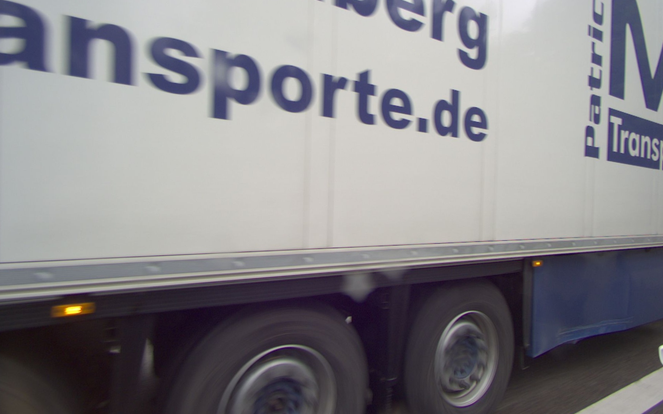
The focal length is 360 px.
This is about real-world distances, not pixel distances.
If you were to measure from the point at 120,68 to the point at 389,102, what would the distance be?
124 cm

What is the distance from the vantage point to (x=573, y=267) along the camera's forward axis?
2775mm

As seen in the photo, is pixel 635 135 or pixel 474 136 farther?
pixel 635 135

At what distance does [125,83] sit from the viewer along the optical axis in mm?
1278

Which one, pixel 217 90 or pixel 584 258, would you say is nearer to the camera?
pixel 217 90

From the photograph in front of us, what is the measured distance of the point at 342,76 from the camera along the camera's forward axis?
1.73 meters

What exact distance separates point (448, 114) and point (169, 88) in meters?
1.50

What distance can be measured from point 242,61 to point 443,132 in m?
1.23

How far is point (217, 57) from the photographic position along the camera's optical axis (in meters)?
1.45

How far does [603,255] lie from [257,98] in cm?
322

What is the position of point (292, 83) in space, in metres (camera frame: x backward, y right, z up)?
(-1.56, -0.17, 0.52)

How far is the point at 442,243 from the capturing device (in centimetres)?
202

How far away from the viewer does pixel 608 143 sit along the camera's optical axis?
3.09m

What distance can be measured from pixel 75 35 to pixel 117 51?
13 centimetres

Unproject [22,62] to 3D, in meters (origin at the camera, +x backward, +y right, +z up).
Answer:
(-1.02, -0.88, 0.40)

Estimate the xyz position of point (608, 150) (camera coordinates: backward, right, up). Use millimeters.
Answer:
(-3105, 2365, 463)

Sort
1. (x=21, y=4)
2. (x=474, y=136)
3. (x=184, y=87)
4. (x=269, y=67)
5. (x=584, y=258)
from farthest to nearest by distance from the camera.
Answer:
(x=584, y=258) → (x=474, y=136) → (x=269, y=67) → (x=184, y=87) → (x=21, y=4)

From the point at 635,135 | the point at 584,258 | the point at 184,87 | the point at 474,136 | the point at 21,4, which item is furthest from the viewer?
the point at 635,135

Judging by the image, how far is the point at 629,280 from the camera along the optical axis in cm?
314

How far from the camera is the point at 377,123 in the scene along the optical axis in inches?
73.2

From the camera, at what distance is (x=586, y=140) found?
2864 mm

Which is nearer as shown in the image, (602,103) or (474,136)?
(474,136)

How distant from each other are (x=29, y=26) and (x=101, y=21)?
0.20m
